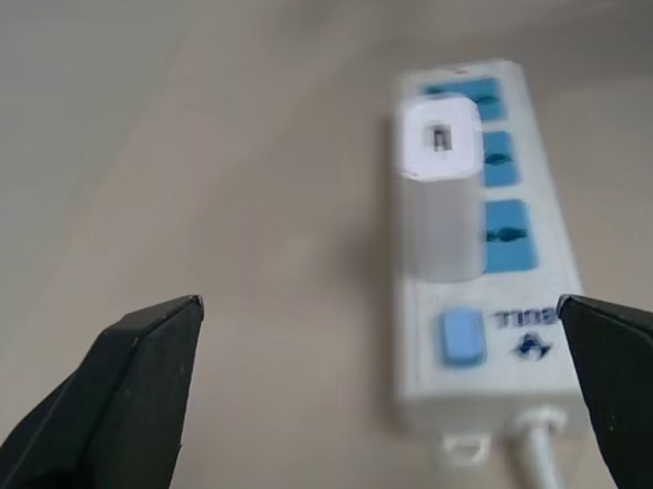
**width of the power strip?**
52 mm

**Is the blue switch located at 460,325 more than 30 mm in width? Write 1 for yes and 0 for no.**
0

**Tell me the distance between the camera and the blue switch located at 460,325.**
152 mm

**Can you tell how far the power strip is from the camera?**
147 mm

